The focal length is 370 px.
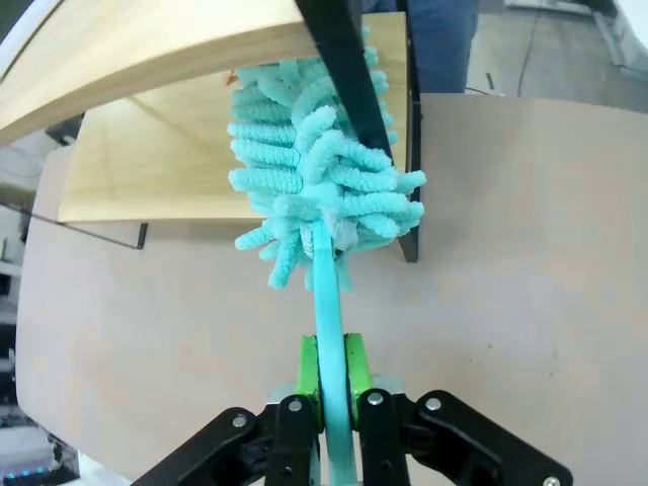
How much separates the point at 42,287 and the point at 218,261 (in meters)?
0.459

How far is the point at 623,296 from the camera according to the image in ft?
1.037

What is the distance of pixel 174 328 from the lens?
0.469m

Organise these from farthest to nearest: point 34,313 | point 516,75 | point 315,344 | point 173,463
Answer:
point 516,75 → point 34,313 → point 315,344 → point 173,463

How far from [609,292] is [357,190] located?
1.176 ft

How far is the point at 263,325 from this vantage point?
0.433 meters

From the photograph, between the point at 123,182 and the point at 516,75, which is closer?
the point at 123,182

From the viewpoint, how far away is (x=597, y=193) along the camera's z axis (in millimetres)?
345

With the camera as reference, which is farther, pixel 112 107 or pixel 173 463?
pixel 112 107

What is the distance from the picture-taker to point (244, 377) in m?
0.427

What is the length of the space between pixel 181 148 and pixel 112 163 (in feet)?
0.327

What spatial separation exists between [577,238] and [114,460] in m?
0.744

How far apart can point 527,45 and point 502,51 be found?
0.130 meters

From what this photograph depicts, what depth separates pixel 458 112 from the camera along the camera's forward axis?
0.413 metres

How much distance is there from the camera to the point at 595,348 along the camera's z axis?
1.039 ft

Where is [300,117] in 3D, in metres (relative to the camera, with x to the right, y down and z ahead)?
(-0.010, -0.057, 0.151)

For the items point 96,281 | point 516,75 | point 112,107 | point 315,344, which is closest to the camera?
point 315,344

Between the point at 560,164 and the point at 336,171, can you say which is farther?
the point at 560,164

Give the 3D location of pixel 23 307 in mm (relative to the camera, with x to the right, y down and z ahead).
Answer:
(-663, 128, 599)

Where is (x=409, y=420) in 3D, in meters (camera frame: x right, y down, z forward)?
(0.028, 0.057, 0.109)

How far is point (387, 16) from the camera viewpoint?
28.0cm

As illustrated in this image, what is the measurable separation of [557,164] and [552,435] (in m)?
0.316

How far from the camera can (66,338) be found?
1.761 feet
